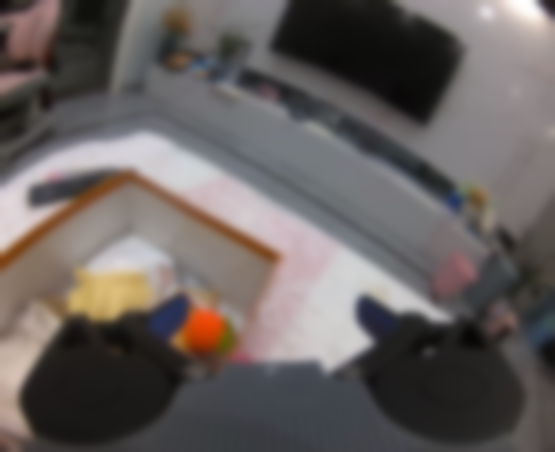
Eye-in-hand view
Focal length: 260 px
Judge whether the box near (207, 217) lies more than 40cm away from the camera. no
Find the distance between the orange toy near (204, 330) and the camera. about 22cm
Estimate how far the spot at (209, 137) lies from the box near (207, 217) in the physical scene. about 158cm
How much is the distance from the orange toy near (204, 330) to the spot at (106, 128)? about 167cm
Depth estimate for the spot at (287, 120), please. about 155cm
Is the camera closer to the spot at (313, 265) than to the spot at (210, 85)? yes
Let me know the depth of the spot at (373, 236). about 146cm
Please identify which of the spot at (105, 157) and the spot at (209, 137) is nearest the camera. the spot at (105, 157)
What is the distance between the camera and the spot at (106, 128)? about 131cm
